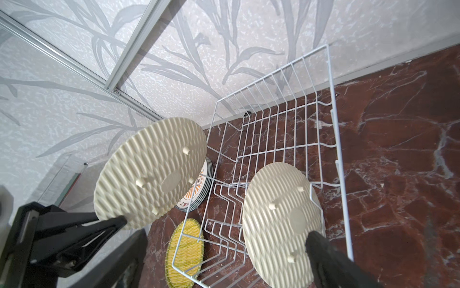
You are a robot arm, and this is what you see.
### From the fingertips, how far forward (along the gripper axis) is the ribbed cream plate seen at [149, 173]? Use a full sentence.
The axial distance from the jaws to the ribbed cream plate seen at [149, 173] is 10.2 centimetres.

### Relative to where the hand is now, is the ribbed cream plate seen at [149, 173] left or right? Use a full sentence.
The lateral correction needed for the ribbed cream plate seen at [149, 173] is to the left.

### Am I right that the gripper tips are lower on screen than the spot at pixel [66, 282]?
No.

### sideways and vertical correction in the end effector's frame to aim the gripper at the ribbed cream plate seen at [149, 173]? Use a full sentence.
The alignment correction needed for the ribbed cream plate seen at [149, 173] in the gripper frame is 9.5 centimetres to the left and 3.1 centimetres down.

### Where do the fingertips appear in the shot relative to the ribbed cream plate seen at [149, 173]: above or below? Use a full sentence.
The fingertips appear below the ribbed cream plate seen at [149, 173] in the shot.

